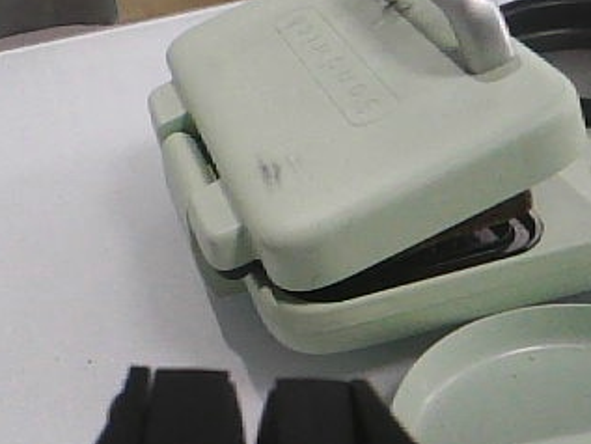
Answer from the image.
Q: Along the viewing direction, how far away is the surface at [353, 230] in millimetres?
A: Roughly 409 mm
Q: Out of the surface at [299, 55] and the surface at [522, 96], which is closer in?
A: The surface at [522, 96]
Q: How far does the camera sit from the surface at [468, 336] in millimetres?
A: Roughly 454 mm
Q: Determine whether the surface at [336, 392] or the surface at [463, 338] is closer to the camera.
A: The surface at [336, 392]
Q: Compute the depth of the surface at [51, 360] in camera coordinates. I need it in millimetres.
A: Roughly 497 mm
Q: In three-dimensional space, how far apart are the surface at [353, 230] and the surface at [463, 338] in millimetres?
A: Roughly 89 mm
